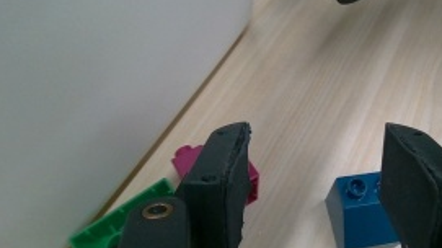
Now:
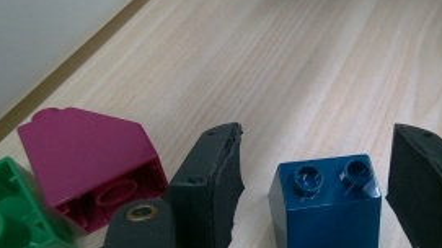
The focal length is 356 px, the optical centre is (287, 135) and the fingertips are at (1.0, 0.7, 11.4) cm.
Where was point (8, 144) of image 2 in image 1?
[163, 169]
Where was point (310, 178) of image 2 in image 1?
[358, 187]
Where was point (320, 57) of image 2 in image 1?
[355, 97]
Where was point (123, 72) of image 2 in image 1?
[215, 115]
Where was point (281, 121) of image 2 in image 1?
[330, 147]
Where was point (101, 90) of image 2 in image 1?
[202, 129]
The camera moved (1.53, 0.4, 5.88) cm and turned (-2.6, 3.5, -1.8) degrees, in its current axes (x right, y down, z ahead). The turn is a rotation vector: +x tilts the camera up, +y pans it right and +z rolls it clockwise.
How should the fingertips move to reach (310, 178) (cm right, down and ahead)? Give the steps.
Match in image 1: (358, 187)
Lens distortion: small
Corrected for the turn = (358, 187) rotated by (2.6, -3.5, 1.8) degrees = (334, 172)
Shift in x = 334 - 310 = 24 px
Pixels from centre = 334 - 287 = 47 px
Depth = (focal length * move right - pixels from centre * move ahead) / shift = (356 * 1.53 - 47 * 5.88) / 24 = (544.68 - 276.36) / 24 = 268.32 / 24 = 11.2 cm
Right of the camera = (x - centre x) * depth / focal length = (310 - 287) * 11.2 / 356 = 0.7 cm
Down from the camera = (y - centre y) * depth / focal length = (178 - 135) * 11.2 / 356 = 1.4 cm
Offset = (right, down, depth) - fingertips = (0.7, 1.4, 11.2) - (1.0, 0.7, 11.4) = (-0.3, 0.7, -0.2) cm
Would closing now pinch that exact spot? yes
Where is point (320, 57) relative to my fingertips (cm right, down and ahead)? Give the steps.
Match in image 1: (355, 97)
Lens distortion: small
Corrected for the turn = (355, 97) rotated by (2.6, -3.5, 1.8) degrees = (334, 83)
Shift in y = 83 - 57 = 26 px
Pixels from centre = 83 - 135 = -52 px
Depth = (focal length * move down - pixels from centre * move ahead) / shift = (356 * 0.4 - (-52) * 5.88) / 26 = (142.4 - (-305.76)) / 26 = 448.16 / 26 = 17.2 cm
Right of the camera = (x - centre x) * depth / focal length = (320 - 287) * 17.2 / 356 = 1.6 cm
Down from the camera = (y - centre y) * depth / focal length = (57 - 135) * 17.2 / 356 = -3.8 cm
Offset = (right, down, depth) - fingertips = (1.6, -3.8, 17.2) - (1.0, 0.7, 11.4) = (0.6, -4.5, 5.8) cm
Would closing now pinch that exact spot? no
